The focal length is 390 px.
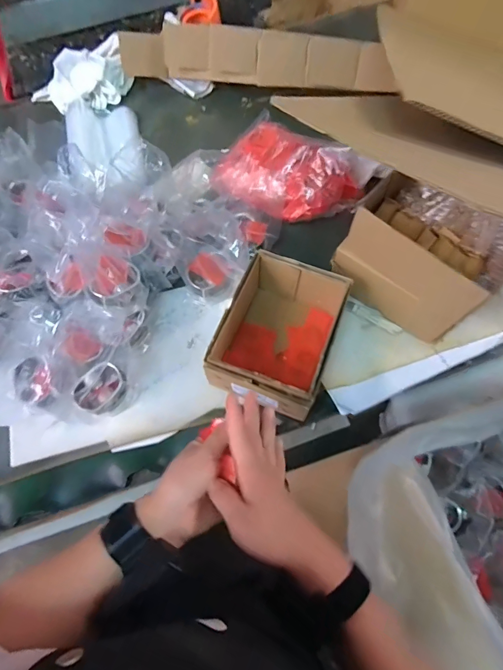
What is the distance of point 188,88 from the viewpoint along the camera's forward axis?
0.813 m

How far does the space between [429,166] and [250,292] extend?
0.912 ft

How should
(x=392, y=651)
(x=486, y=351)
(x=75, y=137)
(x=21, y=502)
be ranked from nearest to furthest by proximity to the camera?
(x=392, y=651) < (x=21, y=502) < (x=486, y=351) < (x=75, y=137)

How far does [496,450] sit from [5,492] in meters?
0.788

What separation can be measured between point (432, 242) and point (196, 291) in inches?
14.09

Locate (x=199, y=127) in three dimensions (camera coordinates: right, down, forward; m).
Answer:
(-0.105, -0.423, 0.796)

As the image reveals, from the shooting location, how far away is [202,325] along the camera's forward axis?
0.645 metres

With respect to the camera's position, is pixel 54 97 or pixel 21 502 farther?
pixel 54 97

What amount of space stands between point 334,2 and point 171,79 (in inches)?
37.19

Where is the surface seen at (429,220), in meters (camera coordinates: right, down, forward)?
(0.244, -0.156, 0.534)

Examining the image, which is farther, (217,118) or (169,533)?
(217,118)

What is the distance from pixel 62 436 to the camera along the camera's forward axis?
58.8 centimetres

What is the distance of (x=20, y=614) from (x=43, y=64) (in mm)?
1038

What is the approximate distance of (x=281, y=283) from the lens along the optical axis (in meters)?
0.594

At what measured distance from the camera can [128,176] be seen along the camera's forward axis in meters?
0.623

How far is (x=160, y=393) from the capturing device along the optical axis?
2.003 ft

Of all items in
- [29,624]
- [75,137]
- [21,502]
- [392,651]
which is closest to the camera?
[392,651]

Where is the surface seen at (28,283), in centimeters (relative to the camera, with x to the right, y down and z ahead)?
(-32.7, -7.7, 57.4)

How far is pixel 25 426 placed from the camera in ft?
1.879

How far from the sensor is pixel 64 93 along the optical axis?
0.792m

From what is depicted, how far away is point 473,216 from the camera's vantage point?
521 millimetres

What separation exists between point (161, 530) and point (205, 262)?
393 mm

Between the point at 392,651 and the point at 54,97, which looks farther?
the point at 54,97
